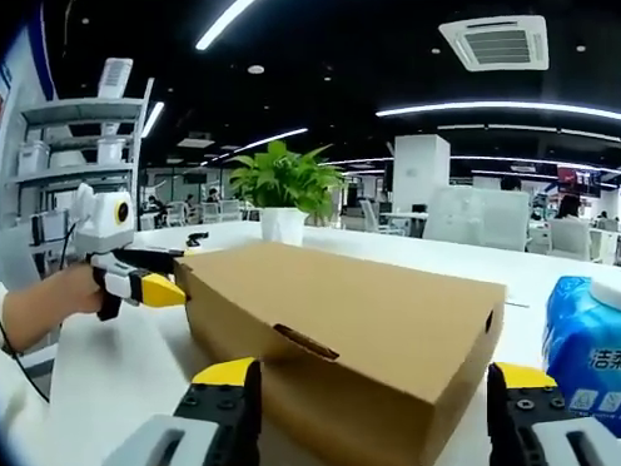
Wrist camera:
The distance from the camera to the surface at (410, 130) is 4.9 m.
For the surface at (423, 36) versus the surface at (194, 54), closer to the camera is the surface at (423, 36).
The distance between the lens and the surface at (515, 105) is 2.5 m.
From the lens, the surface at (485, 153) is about 4.5 m away.
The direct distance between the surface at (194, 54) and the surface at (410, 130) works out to 4.3 m.
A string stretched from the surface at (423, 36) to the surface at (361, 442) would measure 2.9 m.
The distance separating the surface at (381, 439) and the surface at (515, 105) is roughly 4.1 m.
